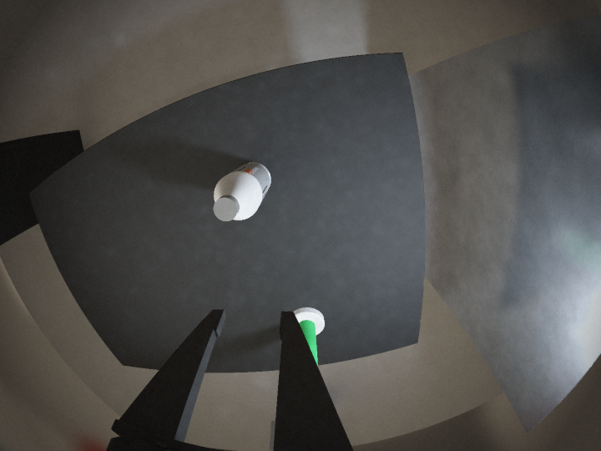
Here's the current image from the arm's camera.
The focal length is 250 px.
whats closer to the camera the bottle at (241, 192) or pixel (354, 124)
the bottle at (241, 192)
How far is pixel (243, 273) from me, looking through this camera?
0.535 m
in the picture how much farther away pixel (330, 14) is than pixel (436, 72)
0.481 m
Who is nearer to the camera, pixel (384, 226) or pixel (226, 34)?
pixel (384, 226)
